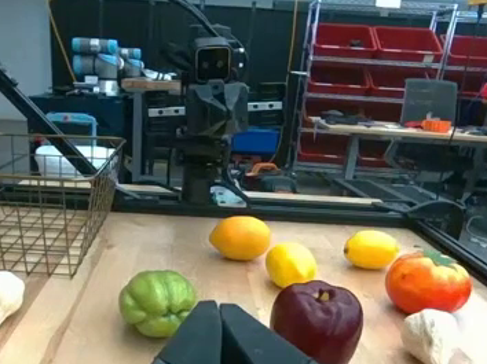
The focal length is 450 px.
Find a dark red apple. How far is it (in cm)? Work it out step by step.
Location: (318, 309)
Edges: (281, 292), (357, 342)
Size in pixels = √((357 - 281)² + (342 - 292)²) = 91 px
Real size ≈ 6.7 cm
Distance from the camera = focal length · real size / size in pixels = 450 · 6.7 / 91 = 33.1 cm
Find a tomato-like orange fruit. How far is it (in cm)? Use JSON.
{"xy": [428, 282], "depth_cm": 45.1}
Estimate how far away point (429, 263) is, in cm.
46.2
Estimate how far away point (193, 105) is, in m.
0.56
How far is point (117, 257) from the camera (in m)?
0.59
